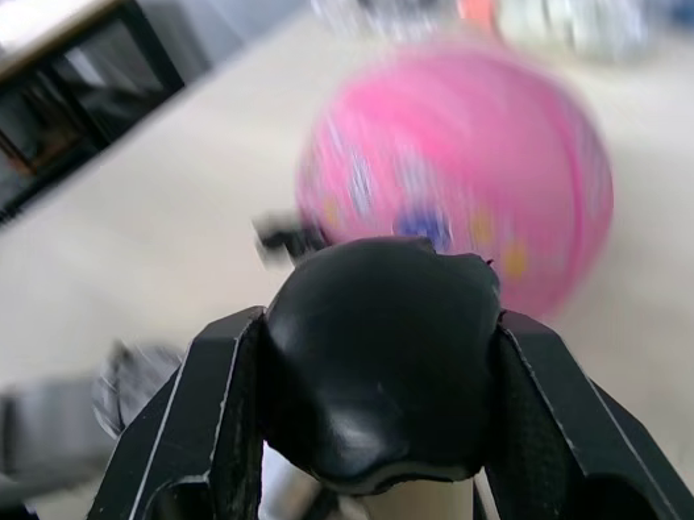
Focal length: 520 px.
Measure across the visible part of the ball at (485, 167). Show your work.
Real size ≈ 16.7 cm
Endpoints: (328, 108), (611, 215)
Apparent size = √((611 − 328)² + (215 − 108)²) = 303 px
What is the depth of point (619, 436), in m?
0.062
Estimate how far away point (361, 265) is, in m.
0.089
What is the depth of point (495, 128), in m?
0.244
